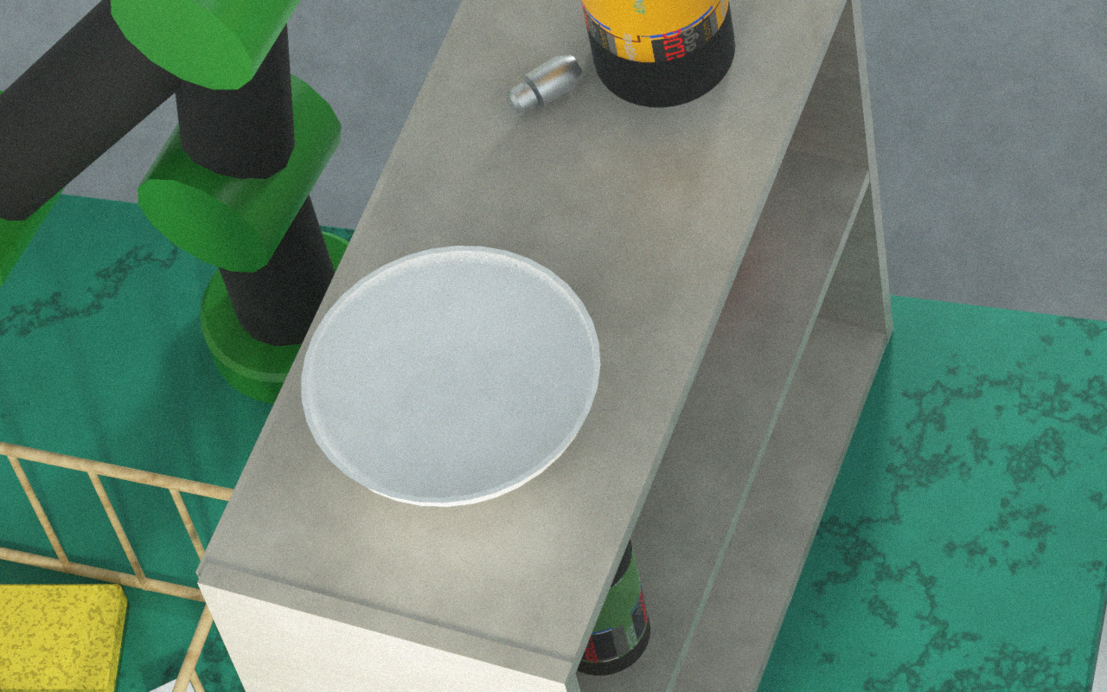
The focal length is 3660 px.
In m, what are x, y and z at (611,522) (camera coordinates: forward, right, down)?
(1.796, 0.028, 0.087)

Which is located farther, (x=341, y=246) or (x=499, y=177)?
(x=341, y=246)

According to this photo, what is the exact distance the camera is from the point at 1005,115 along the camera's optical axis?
10.791 feet

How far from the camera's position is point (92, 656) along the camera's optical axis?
86.14 inches

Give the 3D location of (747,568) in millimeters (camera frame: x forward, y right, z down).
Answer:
(2176, 115, 132)

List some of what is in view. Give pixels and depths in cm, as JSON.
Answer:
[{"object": "bowl", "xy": [451, 375], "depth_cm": 184.9}]

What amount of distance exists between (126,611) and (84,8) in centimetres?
137.5

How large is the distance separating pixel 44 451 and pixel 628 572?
0.411 metres

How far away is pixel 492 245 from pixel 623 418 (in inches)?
5.08

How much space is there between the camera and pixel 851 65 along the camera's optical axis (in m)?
2.021

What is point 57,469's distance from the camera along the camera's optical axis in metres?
2.292

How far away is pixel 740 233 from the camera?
1.877m

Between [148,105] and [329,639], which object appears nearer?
[329,639]

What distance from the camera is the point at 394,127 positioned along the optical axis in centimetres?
337.3

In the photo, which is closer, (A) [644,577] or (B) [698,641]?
(A) [644,577]

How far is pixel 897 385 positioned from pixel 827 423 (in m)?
0.055

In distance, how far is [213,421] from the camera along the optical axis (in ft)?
7.532

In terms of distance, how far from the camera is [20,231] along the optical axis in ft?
7.344
